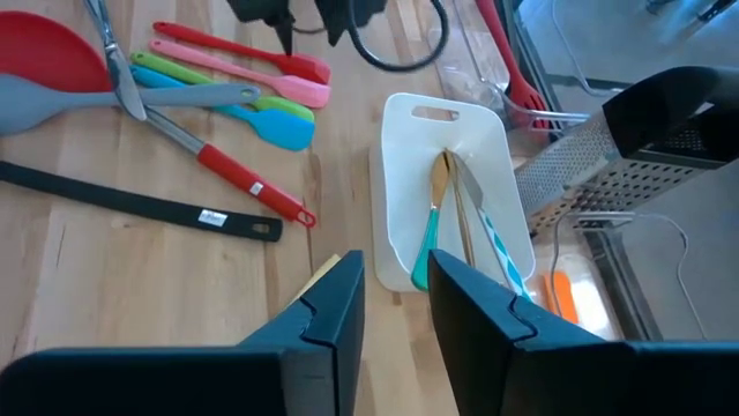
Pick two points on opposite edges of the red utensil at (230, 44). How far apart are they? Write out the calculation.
Physical size ≈ 20.7 cm
Edges: (154, 22), (329, 73)
Size in pixels = √((329 − 154)² + (73 − 22)²) = 182 px
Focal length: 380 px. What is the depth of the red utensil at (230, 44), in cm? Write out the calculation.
Depth = focal length × physical size / size in pixels = 380 × 20.7 / 182 = 43.2 cm
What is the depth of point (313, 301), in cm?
7.3
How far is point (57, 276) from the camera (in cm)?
30.4
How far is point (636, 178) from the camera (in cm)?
32.7
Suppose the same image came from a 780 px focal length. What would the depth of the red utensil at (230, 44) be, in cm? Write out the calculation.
Depth = focal length × physical size / size in pixels = 780 × 20.7 / 182 = 88.7 cm
